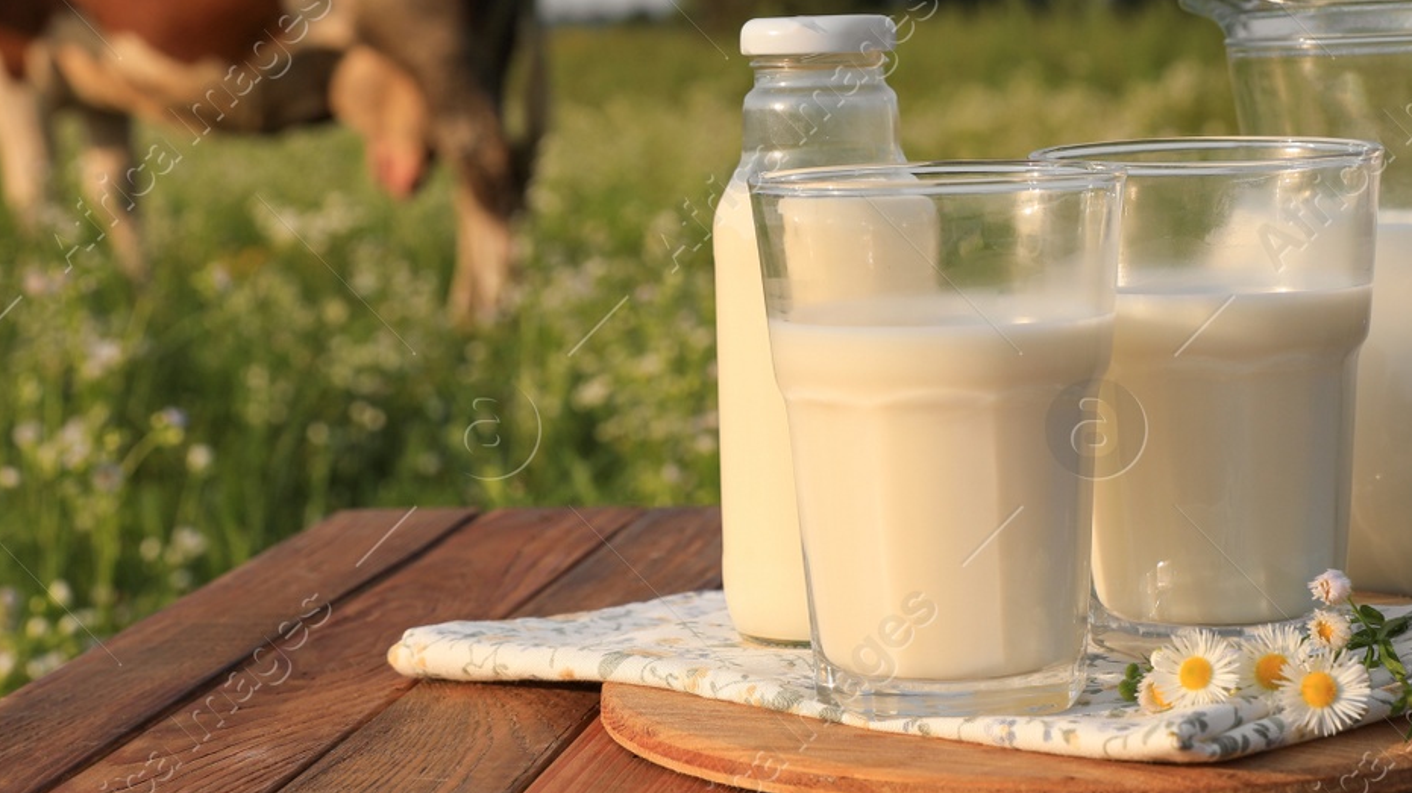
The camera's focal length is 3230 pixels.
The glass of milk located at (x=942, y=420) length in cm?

13.9 cm

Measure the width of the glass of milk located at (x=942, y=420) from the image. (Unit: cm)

7.4 cm

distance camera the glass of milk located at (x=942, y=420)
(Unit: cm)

81.4 cm

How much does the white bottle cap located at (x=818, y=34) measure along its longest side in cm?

4.0 cm

